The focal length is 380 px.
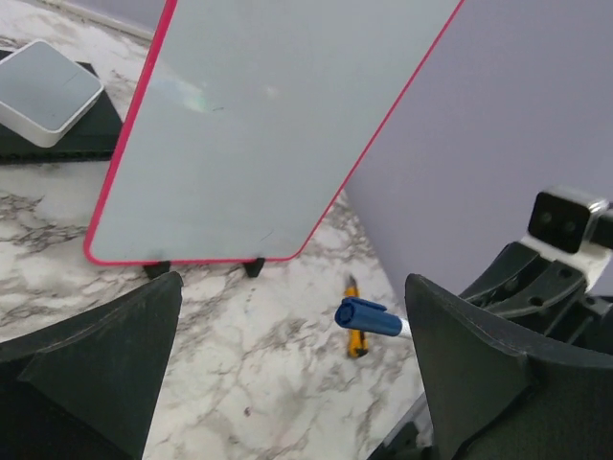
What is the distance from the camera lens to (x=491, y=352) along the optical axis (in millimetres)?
78

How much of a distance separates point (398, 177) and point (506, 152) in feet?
0.689

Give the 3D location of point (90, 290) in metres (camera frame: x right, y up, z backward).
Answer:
(-0.214, -0.055, -0.363)

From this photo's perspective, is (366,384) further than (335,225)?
No

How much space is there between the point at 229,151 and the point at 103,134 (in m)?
0.147

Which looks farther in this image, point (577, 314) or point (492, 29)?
point (492, 29)

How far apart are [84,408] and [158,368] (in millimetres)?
41

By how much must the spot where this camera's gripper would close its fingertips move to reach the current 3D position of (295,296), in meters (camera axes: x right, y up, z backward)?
(-0.015, -0.075, -0.420)

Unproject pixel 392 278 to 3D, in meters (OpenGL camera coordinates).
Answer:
(0.182, -0.097, -0.829)

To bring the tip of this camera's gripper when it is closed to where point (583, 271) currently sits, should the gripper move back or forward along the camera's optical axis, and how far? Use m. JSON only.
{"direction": "forward", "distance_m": 0.109}

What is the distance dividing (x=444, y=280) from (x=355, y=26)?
1.816 feet

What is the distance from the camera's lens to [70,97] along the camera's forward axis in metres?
0.361

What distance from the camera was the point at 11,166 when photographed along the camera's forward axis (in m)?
0.363

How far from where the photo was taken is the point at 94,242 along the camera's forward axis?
34.0cm

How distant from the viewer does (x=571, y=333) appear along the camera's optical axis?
25.1 cm

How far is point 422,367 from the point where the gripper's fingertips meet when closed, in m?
0.057

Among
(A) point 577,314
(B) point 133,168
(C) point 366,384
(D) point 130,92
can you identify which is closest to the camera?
(A) point 577,314

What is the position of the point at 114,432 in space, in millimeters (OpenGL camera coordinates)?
(-52, -52, -98)

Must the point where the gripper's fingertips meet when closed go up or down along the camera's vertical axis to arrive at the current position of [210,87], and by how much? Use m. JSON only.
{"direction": "up", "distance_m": 0.140}

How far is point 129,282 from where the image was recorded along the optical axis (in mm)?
395

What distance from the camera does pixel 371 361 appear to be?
628mm

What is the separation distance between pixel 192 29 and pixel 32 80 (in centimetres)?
18.2

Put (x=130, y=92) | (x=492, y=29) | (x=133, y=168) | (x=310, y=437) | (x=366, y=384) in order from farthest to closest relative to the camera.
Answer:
1. (x=492, y=29)
2. (x=366, y=384)
3. (x=130, y=92)
4. (x=310, y=437)
5. (x=133, y=168)

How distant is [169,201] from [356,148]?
0.245 m

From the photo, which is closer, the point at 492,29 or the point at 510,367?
the point at 510,367

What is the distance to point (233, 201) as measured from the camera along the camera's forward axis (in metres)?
0.412

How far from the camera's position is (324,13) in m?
0.329
